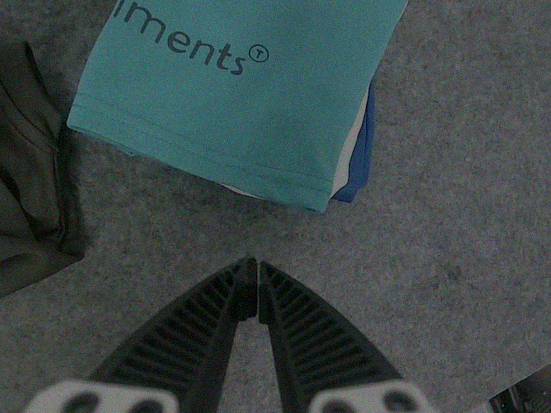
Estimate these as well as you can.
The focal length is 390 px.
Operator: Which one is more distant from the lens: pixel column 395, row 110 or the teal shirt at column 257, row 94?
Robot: Pixel column 395, row 110
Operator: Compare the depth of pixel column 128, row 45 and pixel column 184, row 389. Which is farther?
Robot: Pixel column 128, row 45
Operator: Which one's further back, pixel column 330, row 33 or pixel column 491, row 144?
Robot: Pixel column 491, row 144
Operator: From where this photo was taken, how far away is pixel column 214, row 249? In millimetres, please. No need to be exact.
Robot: Roughly 256 mm
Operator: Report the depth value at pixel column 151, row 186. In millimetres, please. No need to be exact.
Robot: Roughly 248 mm
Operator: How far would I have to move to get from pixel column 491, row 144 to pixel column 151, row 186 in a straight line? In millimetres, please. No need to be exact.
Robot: Roughly 271 mm
